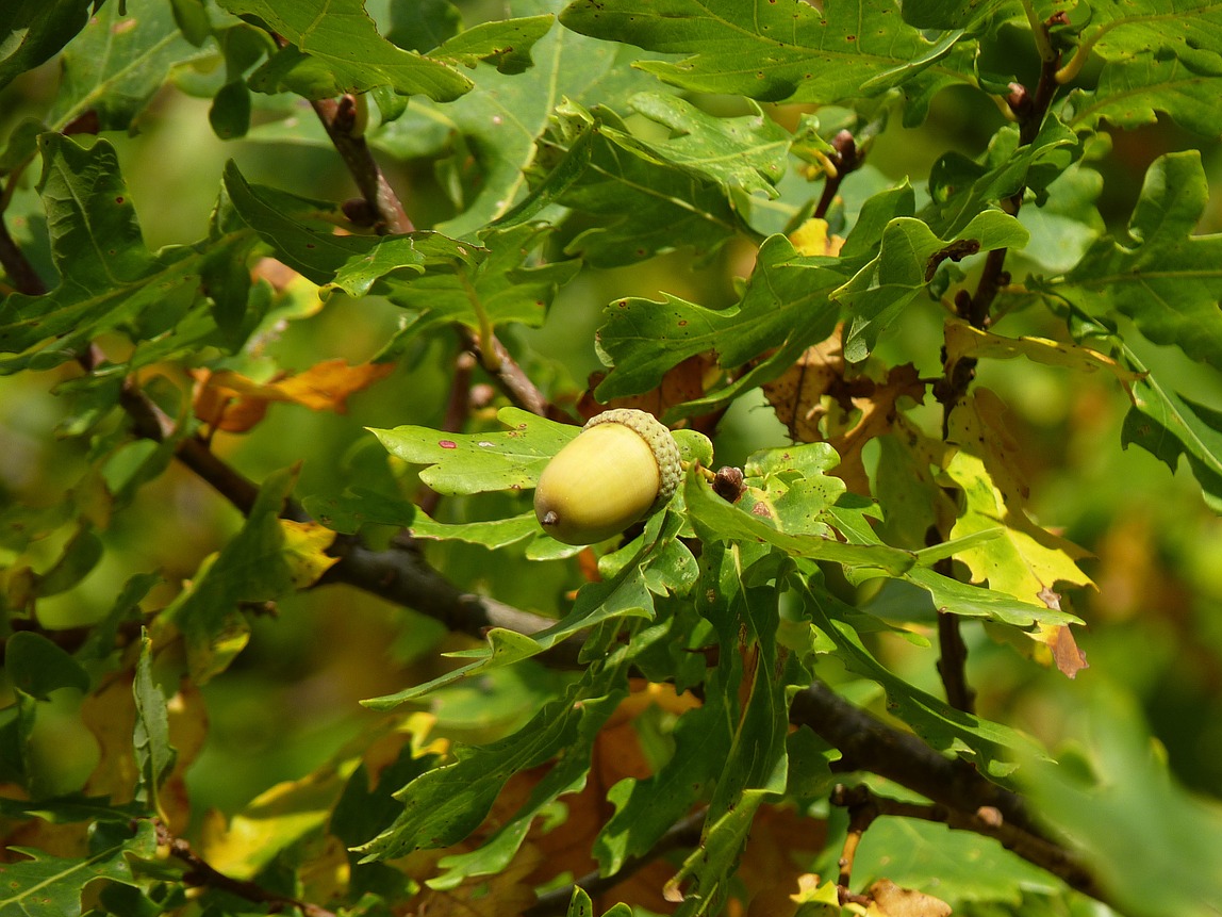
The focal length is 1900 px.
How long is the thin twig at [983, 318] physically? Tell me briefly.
About 4.6 inches, I think.

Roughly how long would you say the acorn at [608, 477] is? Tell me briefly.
0.9 inches.

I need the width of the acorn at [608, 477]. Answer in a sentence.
It's about 0.6 inches across.

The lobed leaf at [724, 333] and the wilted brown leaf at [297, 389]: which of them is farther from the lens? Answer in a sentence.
The wilted brown leaf is further away.

